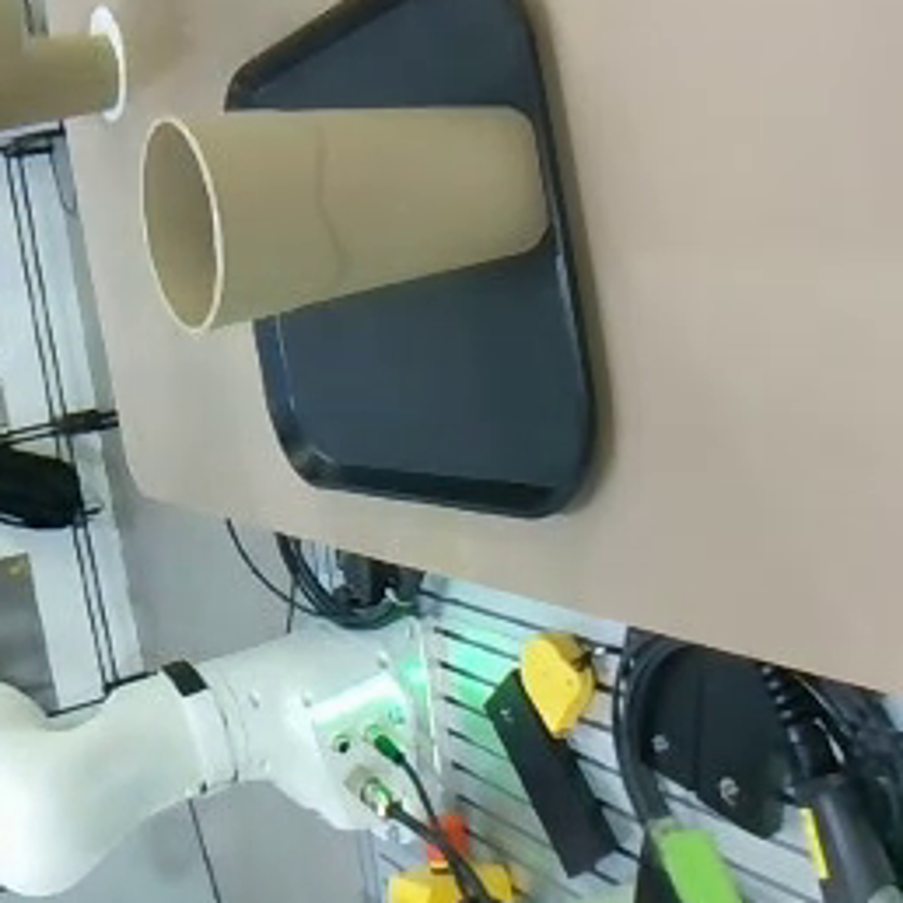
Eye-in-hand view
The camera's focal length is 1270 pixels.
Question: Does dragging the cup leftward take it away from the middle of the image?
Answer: yes

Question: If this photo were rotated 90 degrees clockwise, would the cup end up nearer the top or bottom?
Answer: top

